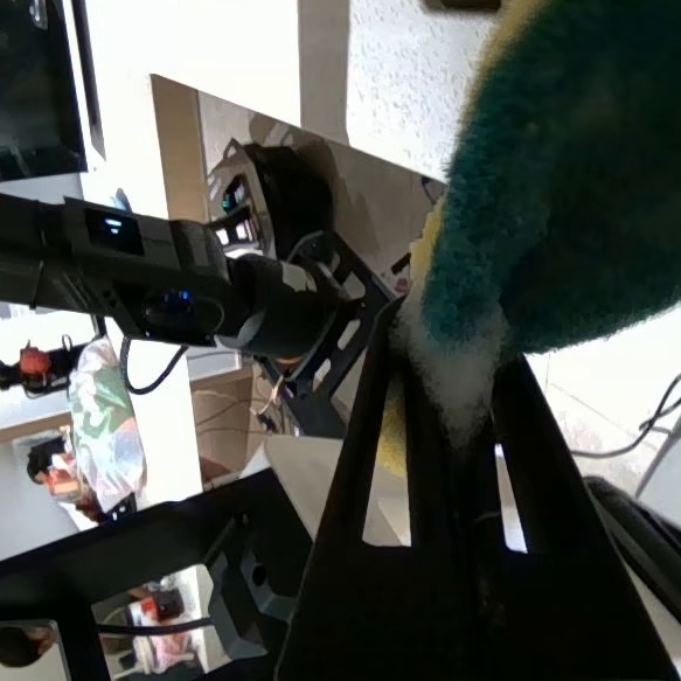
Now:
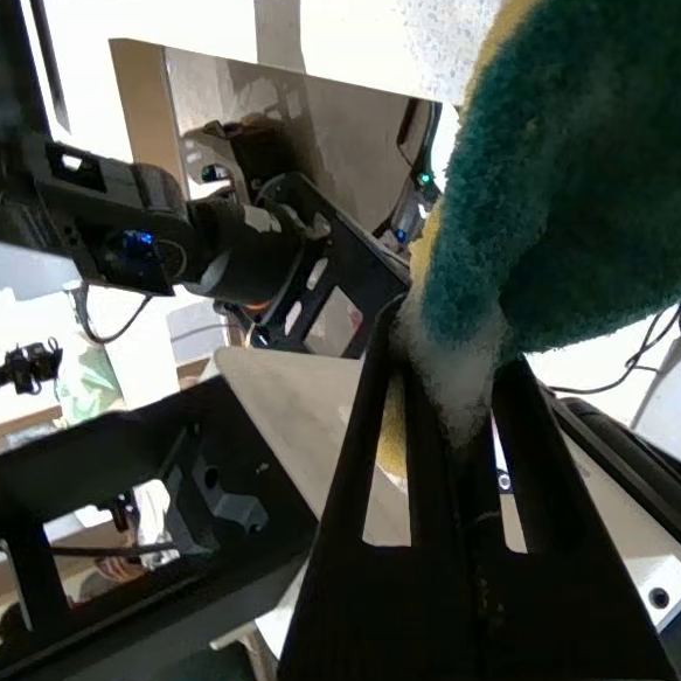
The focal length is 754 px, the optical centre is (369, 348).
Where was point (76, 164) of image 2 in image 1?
[115, 226]
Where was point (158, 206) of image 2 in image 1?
[197, 263]
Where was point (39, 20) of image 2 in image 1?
[83, 48]
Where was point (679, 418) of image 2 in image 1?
out of view
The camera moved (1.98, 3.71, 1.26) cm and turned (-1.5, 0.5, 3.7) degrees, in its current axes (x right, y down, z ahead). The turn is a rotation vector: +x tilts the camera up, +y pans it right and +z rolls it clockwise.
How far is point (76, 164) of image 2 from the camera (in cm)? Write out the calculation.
Match in image 1: (115, 226)
Lens distortion: small
Without the rotation = (115, 226) rotated by (1.5, -0.5, -3.7) degrees = (98, 222)
Disparity in y = 222 - 164 = 58 px
Pixels from centre = 222 - 348 = -126 px
Depth = (focal length × move down - pixels from centre × move ahead) / disparity = (754 × 3.71 - (-126) × 1.26) / 58 = (2797.34 - (-158.76)) / 58 = 2956.1 / 58 = 51.0 cm
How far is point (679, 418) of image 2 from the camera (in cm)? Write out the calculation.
Match in image 1: out of view, so can't triangulate
Estimated depth ≈ 112.9 cm
